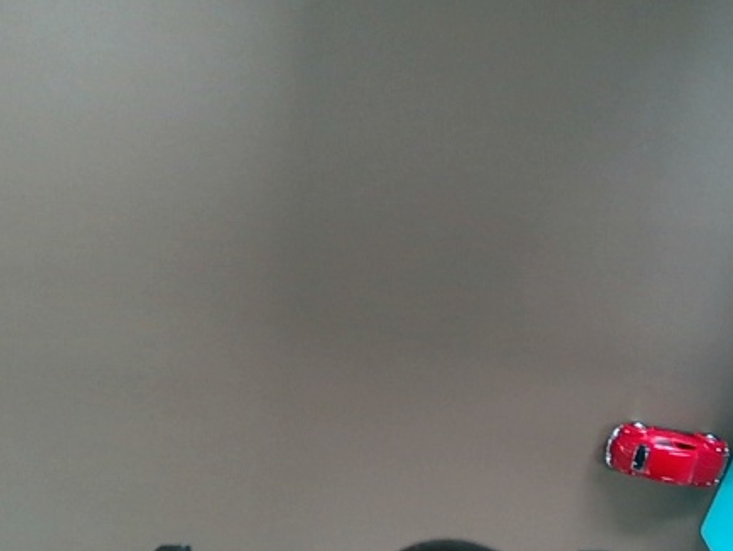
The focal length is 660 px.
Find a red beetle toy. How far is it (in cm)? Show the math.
Position in the image: (671, 457)
Endpoints: (606, 444), (725, 464)
Size in pixels = sqrt((725 - 606)**2 + (464 - 444)**2) = 121 px
Real size ~ 9.9 cm
Distance = focal length * real size / size in pixels = 660 * 9.9 / 121 = 54.0 cm
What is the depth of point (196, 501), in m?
0.566
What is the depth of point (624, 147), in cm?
50.0
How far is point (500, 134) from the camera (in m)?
0.497
